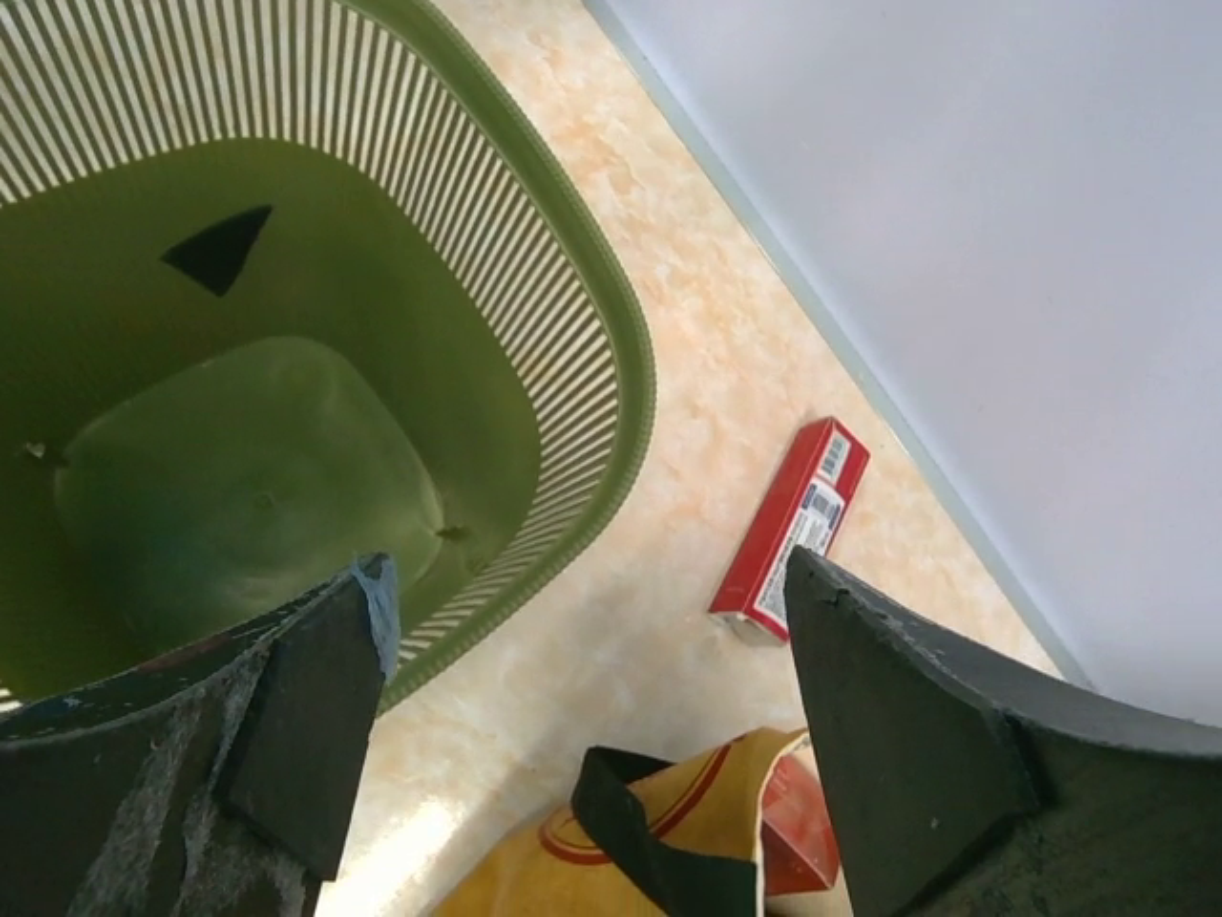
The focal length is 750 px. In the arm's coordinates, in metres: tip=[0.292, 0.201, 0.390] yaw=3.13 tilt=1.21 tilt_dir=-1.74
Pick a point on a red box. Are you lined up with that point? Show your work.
Red box: pixel (804, 507)
Going straight down, the gripper lands at: (493, 608)
Error right in the image ≈ 0.295 m
Error up in the image ≈ 0.113 m
Image right, in the arm's axes = (cos(yaw), sin(yaw)) = (cos(3.13), sin(3.13)) = (-1.000, 0.012)
Image up, in the arm's axes = (-sin(yaw), cos(yaw)) = (-0.012, -1.000)
Move = error right × image right + error up × image up = 0.295 × (-1.000, 0.012) + 0.113 × (-0.012, -1.000) = (-0.296, -0.109) m
Target = tip + move = (0.292, 0.201) + (-0.296, -0.109) = (-0.004, 0.092) m
Distance to move = √((-0.296)² + (-0.109)²) = 0.315 m
Lined up (within 0.02 m)? 0.315 ≥ 0.02, so no
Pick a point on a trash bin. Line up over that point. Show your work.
Trash bin: pixel (325, 325)
Going straight down, the gripper lands at: (493, 608)
Error right in the image ≈ -0.057 m
Error up in the image ≈ 0.206 m
Image right, in the arm's axes = (cos(yaw), sin(yaw)) = (cos(3.13), sin(3.13)) = (-1.000, 0.012)
Image up, in the arm's axes = (-sin(yaw), cos(yaw)) = (-0.012, -1.000)
Move = error right × image right + error up × image up = -0.057 × (-1.000, 0.012) + 0.206 × (-0.012, -1.000) = (0.055, -0.207) m
Target = tip + move = (0.292, 0.201) + (0.055, -0.207) = (0.347, -0.006) m
Distance to move = √(0.055² + (-0.207)²) = 0.214 m
Lined up before the move (within 0.02 m)? 0.214 ≥ 0.02, so no
